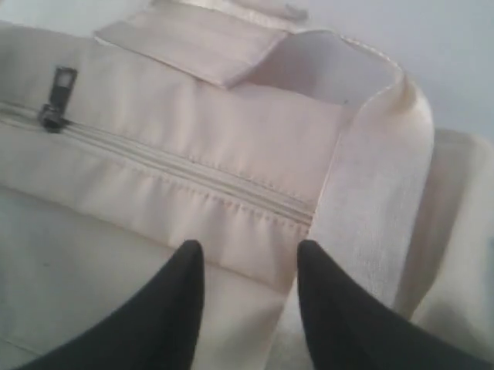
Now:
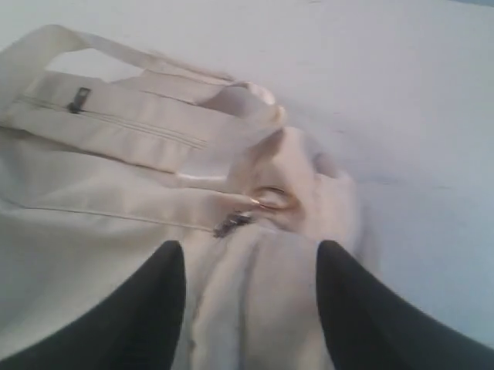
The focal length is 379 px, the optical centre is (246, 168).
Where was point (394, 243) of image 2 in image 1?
out of view
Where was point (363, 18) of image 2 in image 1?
out of view
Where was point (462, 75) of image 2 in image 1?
out of view
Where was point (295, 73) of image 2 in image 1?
[478, 40]
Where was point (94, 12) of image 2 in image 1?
out of view
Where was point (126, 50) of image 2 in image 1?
out of view
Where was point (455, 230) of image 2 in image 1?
out of view
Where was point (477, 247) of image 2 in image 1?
out of view
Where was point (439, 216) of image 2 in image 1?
out of view
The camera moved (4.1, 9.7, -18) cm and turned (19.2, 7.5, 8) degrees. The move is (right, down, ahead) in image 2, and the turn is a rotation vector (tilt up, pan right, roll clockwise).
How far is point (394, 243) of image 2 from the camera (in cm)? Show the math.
In image 1: out of view, so can't triangulate
Depth by eye ~ 34.7 cm
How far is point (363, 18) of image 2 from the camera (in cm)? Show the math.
In image 1: out of view, so can't triangulate
Depth by eye ~ 45.0 cm
